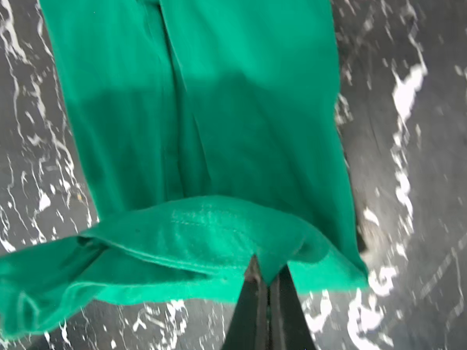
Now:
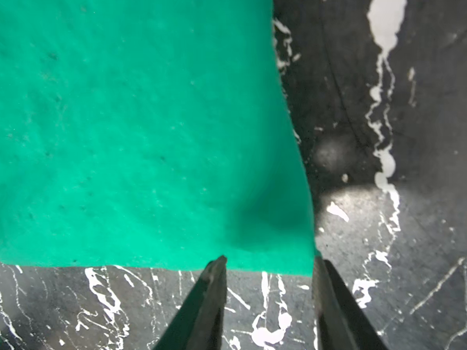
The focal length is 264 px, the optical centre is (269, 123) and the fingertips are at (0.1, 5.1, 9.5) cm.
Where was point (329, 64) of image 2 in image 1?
[370, 122]
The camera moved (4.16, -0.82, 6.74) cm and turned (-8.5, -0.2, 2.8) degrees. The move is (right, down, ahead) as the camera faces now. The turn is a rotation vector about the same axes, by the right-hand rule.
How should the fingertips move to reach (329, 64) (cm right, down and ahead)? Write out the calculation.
In image 1: (370, 122)
Lens distortion: small
Corrected for the turn = (370, 122) rotated by (8.5, 0.2, -2.8) degrees = (371, 77)
Shift in x = 371 - 329 = 42 px
Pixels from centre = 371 - 269 = 102 px
Depth = (focal length * move right - pixels from centre * move ahead) / shift = (264 * 4.16 - 102 * 6.74) / 42 = (1098.24 - 687.48) / 42 = 410.76 / 42 = 9.8 cm
Right of the camera = (x - centre x) * depth / focal length = (329 - 269) * 9.8 / 264 = 2.2 cm
Down from the camera = (y - centre y) * depth / focal length = (64 - 123) * 9.8 / 264 = -2.2 cm
Offset = (right, down, depth) - fingertips = (2.2, -2.2, 9.8) - (0.1, 5.1, 9.5) = (2.1, -7.3, 0.3) cm
Between the fingers? no
